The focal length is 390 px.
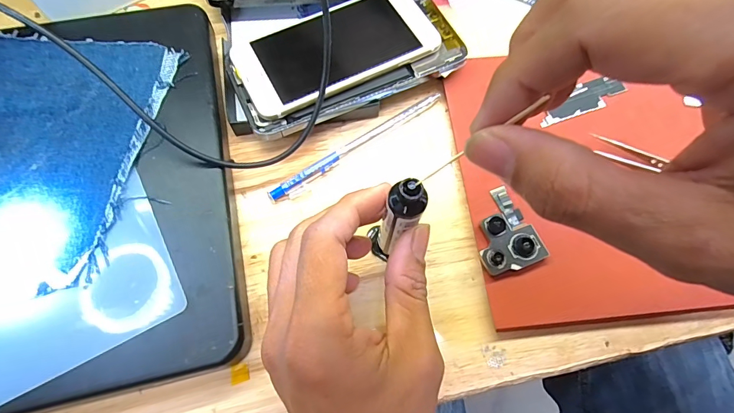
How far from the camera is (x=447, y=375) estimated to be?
0.222m

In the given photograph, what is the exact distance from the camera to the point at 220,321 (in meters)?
0.210

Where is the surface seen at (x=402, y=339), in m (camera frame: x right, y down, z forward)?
(0.015, 0.057, 0.168)

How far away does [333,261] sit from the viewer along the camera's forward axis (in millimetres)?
159

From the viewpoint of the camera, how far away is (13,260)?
21.0 cm

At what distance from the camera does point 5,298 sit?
205 millimetres

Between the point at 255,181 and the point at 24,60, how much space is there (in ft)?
0.549

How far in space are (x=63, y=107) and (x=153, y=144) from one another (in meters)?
0.063

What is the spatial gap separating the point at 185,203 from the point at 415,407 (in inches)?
6.62

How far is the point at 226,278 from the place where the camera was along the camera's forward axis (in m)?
0.218

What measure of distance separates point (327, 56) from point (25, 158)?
7.46 inches

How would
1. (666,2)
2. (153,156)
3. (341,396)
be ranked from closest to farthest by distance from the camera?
1. (666,2)
2. (341,396)
3. (153,156)

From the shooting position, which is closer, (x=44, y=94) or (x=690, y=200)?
(x=690, y=200)

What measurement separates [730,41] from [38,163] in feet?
1.012

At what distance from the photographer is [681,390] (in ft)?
1.177

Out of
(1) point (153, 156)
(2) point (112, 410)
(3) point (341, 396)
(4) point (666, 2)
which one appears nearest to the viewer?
(4) point (666, 2)

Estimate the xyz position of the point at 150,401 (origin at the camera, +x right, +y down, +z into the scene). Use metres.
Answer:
(-0.117, 0.106, 0.213)

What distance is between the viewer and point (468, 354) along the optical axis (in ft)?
0.745

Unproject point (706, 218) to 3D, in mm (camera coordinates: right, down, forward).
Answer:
(83, 3, 96)

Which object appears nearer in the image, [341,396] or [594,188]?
[594,188]

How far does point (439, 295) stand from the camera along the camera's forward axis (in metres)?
0.239

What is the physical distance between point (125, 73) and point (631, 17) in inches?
11.09

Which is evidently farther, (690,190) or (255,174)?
(255,174)
